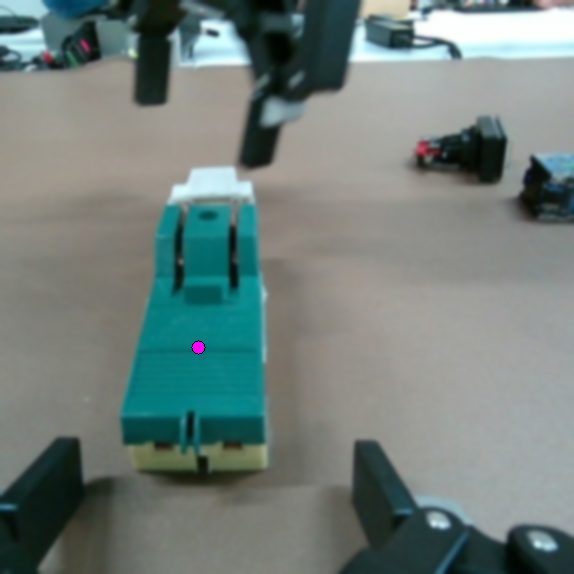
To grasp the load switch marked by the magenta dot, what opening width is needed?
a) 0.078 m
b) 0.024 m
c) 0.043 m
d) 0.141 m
c
